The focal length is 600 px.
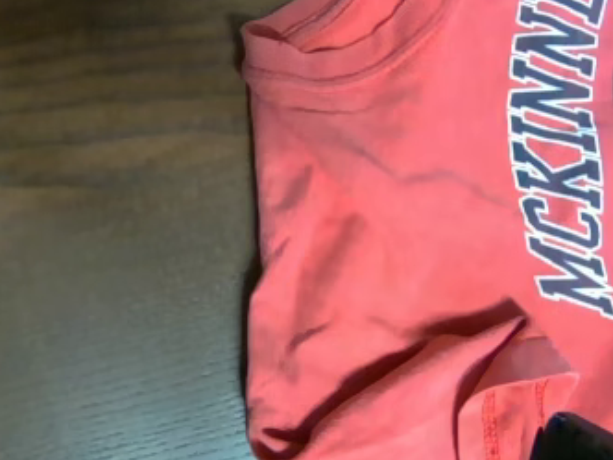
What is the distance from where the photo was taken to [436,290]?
0.936 feet

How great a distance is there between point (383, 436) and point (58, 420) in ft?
0.479

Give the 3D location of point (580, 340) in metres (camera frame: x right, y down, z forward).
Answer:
(0.131, 0.054, 0.301)

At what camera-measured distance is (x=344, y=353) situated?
0.912 feet

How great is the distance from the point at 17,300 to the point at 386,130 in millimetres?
181

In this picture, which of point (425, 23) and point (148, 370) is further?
point (425, 23)

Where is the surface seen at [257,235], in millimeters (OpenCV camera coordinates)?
(-23, 3, 272)

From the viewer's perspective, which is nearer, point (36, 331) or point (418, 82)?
point (36, 331)

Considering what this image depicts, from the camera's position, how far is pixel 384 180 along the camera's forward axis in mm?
281

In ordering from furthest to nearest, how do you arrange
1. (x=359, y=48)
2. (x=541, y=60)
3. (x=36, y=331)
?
(x=541, y=60) → (x=359, y=48) → (x=36, y=331)

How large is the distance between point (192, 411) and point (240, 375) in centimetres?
2.6

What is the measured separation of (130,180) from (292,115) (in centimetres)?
7.9

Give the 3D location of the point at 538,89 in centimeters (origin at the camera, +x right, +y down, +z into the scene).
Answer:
(11.1, -6.8, 30.2)

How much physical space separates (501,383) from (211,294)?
0.140 m

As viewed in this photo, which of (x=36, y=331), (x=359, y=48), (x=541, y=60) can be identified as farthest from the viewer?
(x=541, y=60)

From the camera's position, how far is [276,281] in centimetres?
27.1

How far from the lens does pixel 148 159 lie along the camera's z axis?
10.27 inches

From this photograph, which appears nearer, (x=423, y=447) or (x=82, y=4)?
(x=82, y=4)

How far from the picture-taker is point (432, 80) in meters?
0.289

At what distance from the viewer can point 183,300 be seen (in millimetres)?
263

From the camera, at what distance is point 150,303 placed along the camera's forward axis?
26.0 centimetres

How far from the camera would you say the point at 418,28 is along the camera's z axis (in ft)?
0.946
